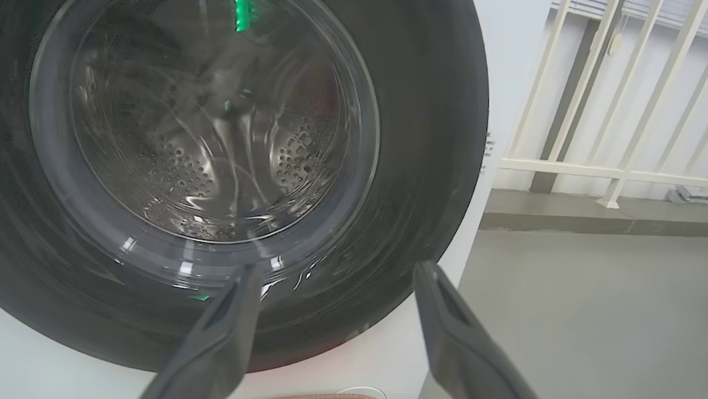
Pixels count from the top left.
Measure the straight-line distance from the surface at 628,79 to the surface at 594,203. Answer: 49.7 centimeters
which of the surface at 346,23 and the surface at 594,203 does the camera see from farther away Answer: the surface at 594,203
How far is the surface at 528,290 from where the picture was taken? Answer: 104.3 centimeters
